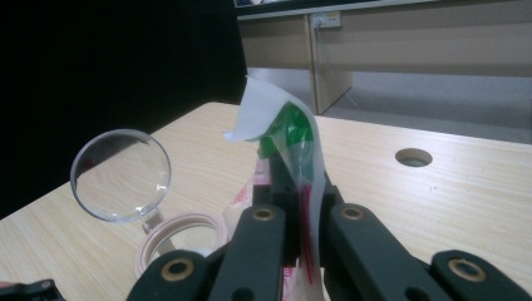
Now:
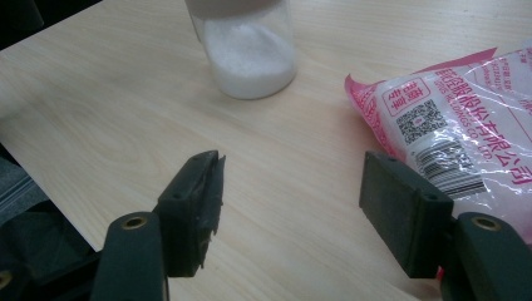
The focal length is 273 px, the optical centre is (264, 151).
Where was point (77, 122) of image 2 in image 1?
out of view
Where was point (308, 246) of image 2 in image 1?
out of view
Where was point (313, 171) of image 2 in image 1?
out of view
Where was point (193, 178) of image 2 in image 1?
on the gripper
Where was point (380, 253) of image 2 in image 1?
out of view
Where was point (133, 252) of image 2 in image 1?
on the gripper
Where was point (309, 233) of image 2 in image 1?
out of view
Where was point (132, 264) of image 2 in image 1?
on the gripper
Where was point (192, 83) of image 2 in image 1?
out of view
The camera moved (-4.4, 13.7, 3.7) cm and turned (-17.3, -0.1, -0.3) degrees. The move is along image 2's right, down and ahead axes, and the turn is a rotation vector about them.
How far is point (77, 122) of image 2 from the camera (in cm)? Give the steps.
Match in image 1: out of view, so can't triangulate
Estimated depth ≈ 27.3 cm
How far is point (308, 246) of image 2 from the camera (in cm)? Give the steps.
Match in image 1: out of view, so can't triangulate
Estimated depth ≈ 15.6 cm
